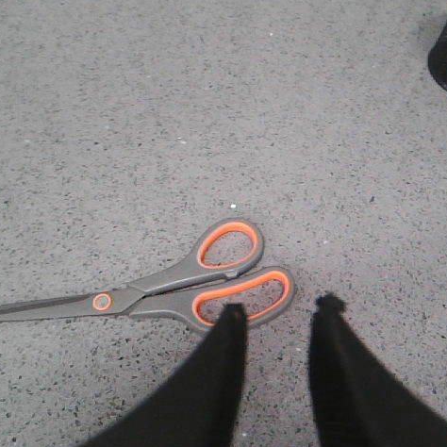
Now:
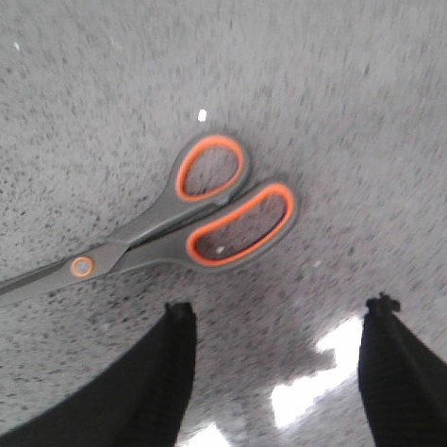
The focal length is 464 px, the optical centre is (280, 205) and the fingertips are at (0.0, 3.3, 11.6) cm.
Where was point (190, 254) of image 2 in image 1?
[193, 312]
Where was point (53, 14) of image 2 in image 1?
[141, 112]
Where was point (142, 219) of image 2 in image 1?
[162, 274]
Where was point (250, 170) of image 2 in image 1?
[260, 255]
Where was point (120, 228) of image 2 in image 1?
[142, 278]
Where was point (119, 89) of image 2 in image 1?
[174, 173]
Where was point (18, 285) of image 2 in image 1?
[44, 305]
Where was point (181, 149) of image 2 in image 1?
[209, 227]
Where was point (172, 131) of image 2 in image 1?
[206, 213]
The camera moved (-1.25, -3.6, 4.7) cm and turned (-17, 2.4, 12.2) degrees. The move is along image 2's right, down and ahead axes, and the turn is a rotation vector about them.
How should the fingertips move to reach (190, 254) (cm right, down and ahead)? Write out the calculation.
Match in image 1: (193, 312)
Lens distortion: small
Corrected for the turn = (193, 312) rotated by (17, -2.4, -12.2) degrees = (185, 191)
Disparity in y = 191 - 254 = -63 px
Pixels from centre = 191 - 205 = -14 px
Depth = (focal length * move down - pixels from centre * move ahead) / disparity = (464 * (-3.6) - (-14) * 4.7) / (-63) = (-1670.4 - (-65.8)) / (-63) = -1604.6 / (-63) = 25.5 cm
Right of the camera = (x - centre x) * depth / focal length = (190 - 280) * 25.5 / 464 = -4.9 cm
Down from the camera = (y - centre y) * depth / focal length = (254 - 205) * 25.5 / 464 = 2.7 cm
From the fingertips = (right, down, depth) - fingertips = (-4.9, 2.7, 25.5) - (0.0, 3.3, 11.6) = (-4.9, -0.6, 13.9) cm
If I closed now, would that point be between the fingertips? no
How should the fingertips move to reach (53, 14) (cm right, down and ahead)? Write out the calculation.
Match in image 1: (141, 112)
Lens distortion: small, but the shift is too small to rely on once the turn is undone
Depth by eye ~ 28.8 cm
Right of the camera ~ -13.9 cm
Down from the camera ~ -11.7 cm
From the fingertips = (right, down, depth) - fingertips = (-13.9, -11.7, 28.8) - (0.0, 3.3, 11.6) = (-13.9, -15.0, 17.2) cm
If I closed now, would that point be between the fingertips? no
